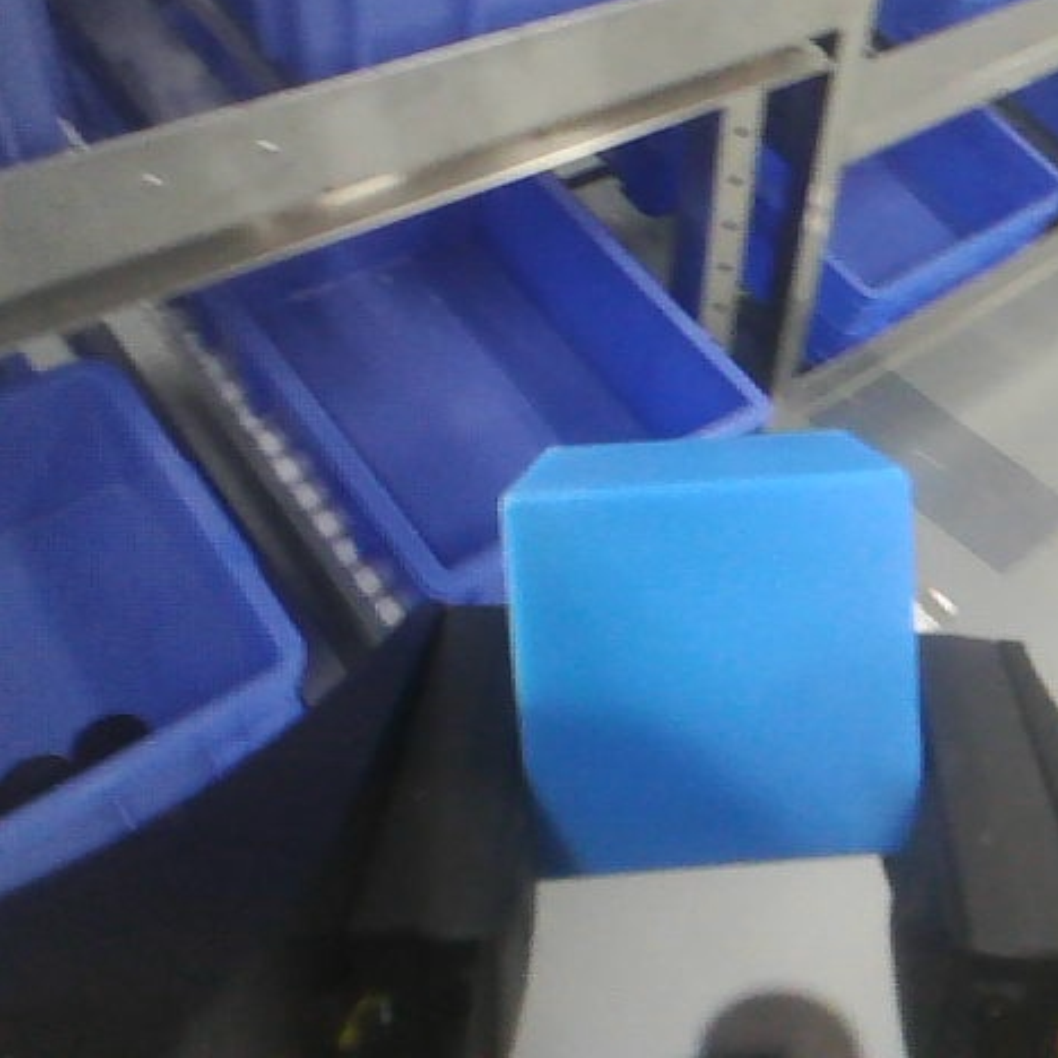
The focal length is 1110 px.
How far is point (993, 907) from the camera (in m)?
0.077
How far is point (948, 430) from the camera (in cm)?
169.4
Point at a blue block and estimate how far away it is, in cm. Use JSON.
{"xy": [715, 593], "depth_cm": 9.8}
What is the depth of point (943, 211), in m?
1.434
